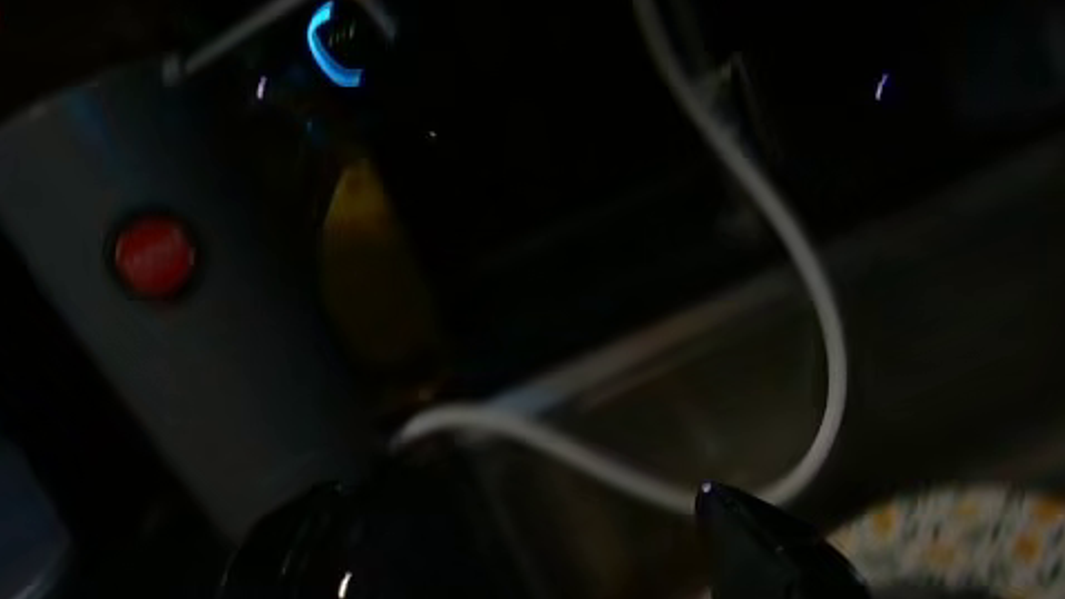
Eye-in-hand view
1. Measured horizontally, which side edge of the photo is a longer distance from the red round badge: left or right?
right
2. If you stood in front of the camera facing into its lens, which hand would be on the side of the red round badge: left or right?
right
